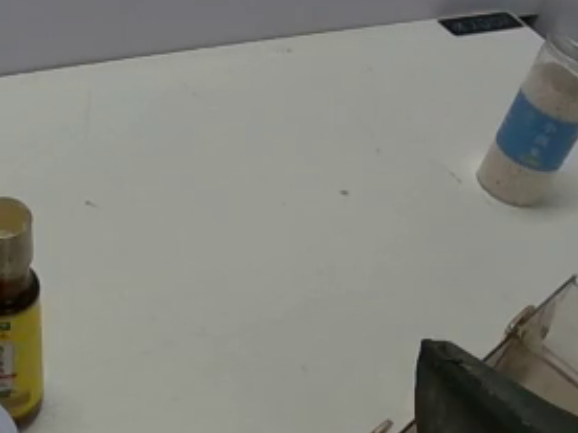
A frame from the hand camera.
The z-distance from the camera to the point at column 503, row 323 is 0.611m.
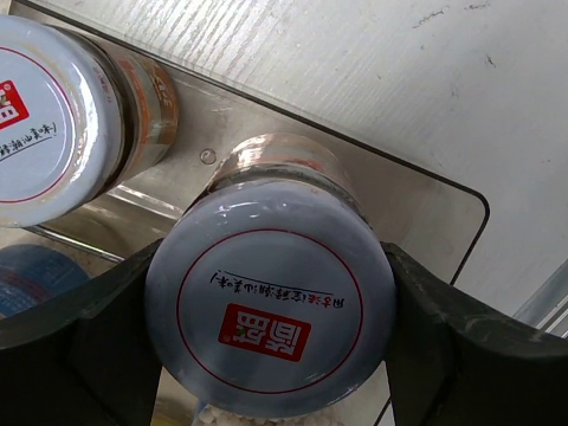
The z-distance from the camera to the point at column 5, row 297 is 0.163m.
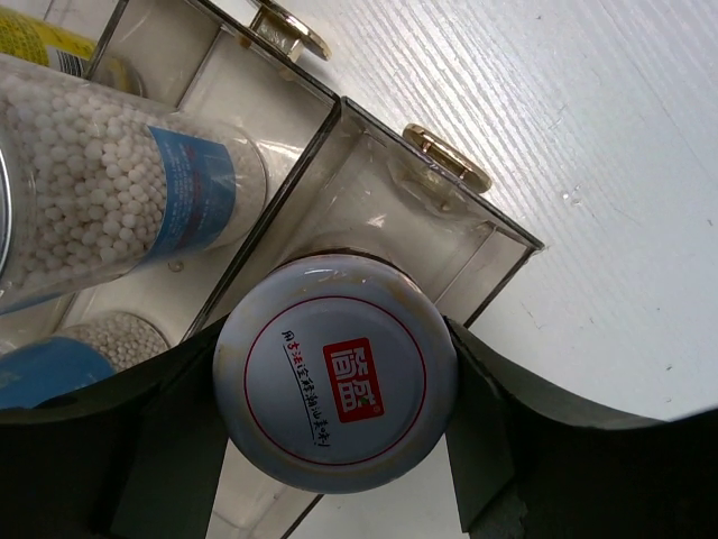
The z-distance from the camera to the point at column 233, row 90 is 0.205m.
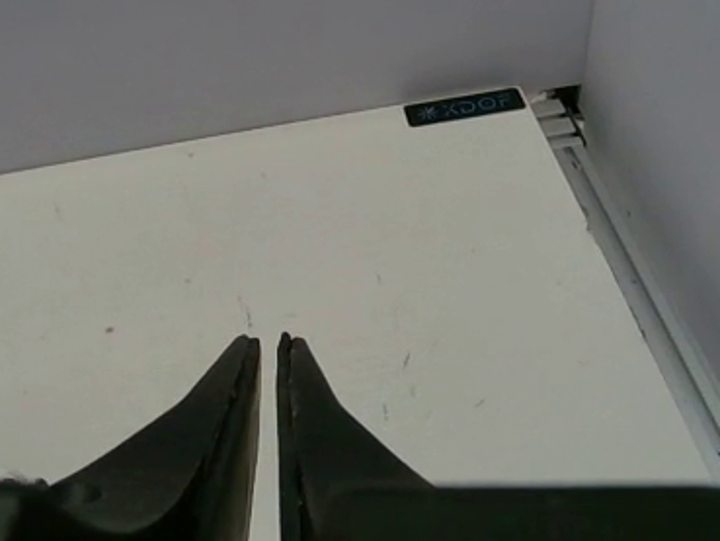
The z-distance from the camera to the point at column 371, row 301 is 0.588m.
